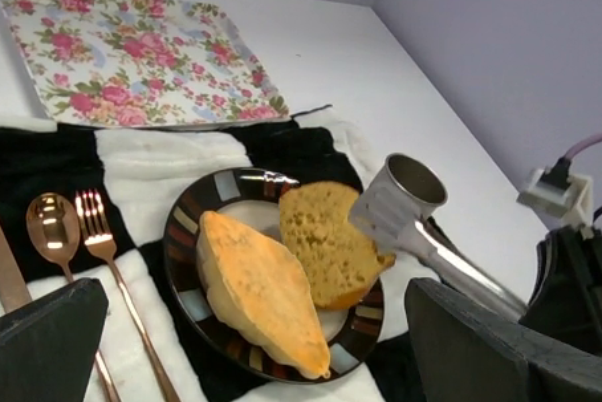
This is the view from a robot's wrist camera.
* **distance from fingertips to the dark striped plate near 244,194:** 36.6 centimeters
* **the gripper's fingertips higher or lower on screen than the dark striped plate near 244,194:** lower
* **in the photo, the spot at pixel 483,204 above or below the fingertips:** above
